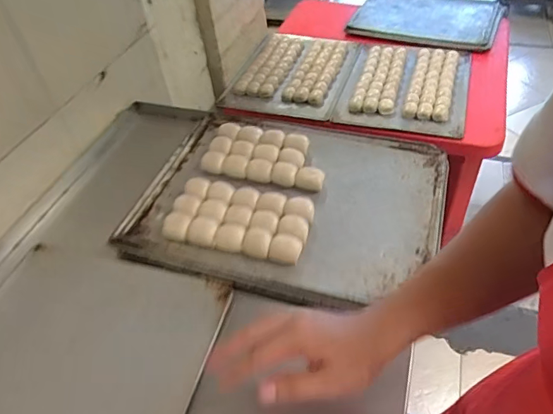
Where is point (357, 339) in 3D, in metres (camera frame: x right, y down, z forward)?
(0.073, 0.119, 0.380)

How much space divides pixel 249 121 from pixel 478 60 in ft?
2.81

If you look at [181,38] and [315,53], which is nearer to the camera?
[181,38]

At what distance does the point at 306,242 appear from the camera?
2.020 feet

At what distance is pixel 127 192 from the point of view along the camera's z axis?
79.5 centimetres

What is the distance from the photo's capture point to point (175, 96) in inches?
44.27

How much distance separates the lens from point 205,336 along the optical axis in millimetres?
531

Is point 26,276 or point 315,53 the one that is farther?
point 315,53

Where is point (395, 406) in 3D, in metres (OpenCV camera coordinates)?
(0.133, 0.223, 0.472)

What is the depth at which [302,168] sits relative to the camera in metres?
0.71

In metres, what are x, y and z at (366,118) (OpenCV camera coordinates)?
(0.241, -0.235, 1.126)

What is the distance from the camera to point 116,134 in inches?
35.70

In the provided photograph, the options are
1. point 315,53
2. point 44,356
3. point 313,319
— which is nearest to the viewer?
point 313,319

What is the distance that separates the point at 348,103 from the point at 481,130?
0.35 meters

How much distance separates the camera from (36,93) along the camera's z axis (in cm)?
69.2

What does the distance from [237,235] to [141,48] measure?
1.913 feet

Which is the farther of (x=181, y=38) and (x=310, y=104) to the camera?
(x=310, y=104)

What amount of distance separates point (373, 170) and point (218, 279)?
1.049 ft

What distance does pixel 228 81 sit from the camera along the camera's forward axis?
131.3cm

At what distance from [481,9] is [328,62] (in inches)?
24.52

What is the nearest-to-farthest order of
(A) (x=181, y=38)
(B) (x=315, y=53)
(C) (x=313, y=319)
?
(C) (x=313, y=319), (A) (x=181, y=38), (B) (x=315, y=53)

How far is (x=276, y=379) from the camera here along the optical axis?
0.38 meters

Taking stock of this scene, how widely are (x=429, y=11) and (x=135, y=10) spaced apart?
3.622 ft
